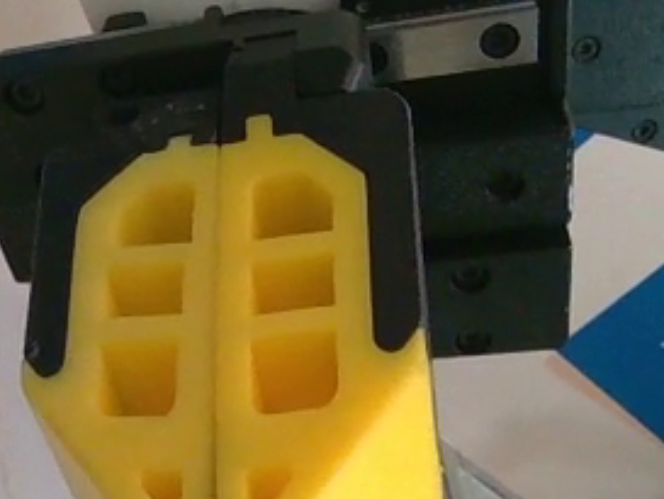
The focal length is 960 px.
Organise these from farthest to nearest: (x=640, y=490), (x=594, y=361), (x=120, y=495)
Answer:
(x=640, y=490) → (x=594, y=361) → (x=120, y=495)

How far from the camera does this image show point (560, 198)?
166 mm

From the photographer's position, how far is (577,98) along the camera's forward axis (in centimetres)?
22.7

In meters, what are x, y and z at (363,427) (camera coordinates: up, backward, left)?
(-0.020, -0.107, -0.003)

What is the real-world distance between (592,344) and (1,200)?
70.2 cm

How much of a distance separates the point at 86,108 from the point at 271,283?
0.051 metres

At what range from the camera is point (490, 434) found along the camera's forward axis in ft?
2.771

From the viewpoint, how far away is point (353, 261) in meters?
0.119

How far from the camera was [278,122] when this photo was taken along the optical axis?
0.436 ft

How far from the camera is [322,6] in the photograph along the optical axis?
16.5 centimetres

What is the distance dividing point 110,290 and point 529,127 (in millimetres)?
74

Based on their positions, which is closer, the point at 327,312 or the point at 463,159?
the point at 327,312

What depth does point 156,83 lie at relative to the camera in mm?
149

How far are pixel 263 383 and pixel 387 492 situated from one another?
0.020m

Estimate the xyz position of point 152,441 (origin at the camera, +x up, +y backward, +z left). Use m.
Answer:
(-0.023, -0.110, 0.021)

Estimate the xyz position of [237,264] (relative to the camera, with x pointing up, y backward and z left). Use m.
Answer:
(-0.002, -0.120, 0.012)

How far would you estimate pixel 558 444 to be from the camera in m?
0.855

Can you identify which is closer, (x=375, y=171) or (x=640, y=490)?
(x=375, y=171)

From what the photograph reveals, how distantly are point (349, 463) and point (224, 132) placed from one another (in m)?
0.051

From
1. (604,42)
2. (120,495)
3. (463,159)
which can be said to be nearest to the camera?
(120,495)

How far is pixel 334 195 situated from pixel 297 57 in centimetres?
2.5

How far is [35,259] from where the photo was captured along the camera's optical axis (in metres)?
0.126

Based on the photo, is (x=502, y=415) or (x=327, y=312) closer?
(x=327, y=312)
